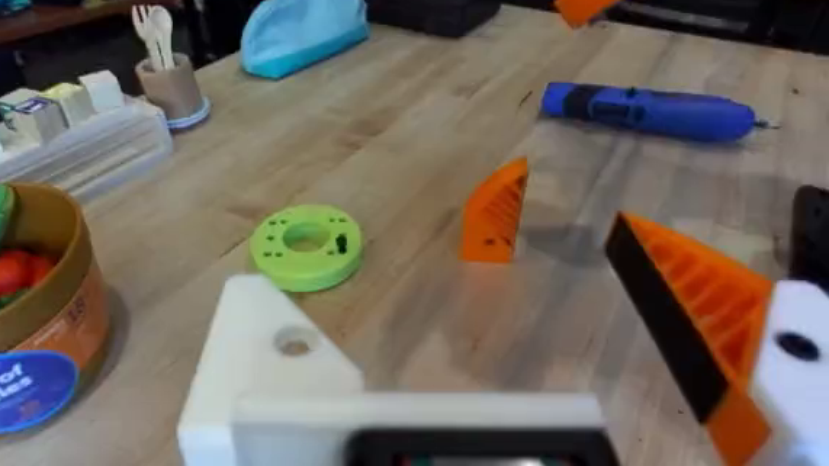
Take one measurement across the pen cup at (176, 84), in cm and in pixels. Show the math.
True size ~ 5.4 cm
Edge pixels: (146, 95), (194, 78)
Size in pixels = sqrt((194 - 146)**2 + (95 - 78)**2) = 51 px
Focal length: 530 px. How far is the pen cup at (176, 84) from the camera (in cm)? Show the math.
Depth = focal length * true size / size in pixels = 530 * 5.4 / 51 = 56.1 cm
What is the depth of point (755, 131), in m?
0.570
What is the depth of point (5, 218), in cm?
33.7
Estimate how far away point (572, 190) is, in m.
0.494
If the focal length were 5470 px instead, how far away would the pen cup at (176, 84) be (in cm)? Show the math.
Depth = focal length * true size / size in pixels = 5470 * 5.4 / 51 = 579.2 cm
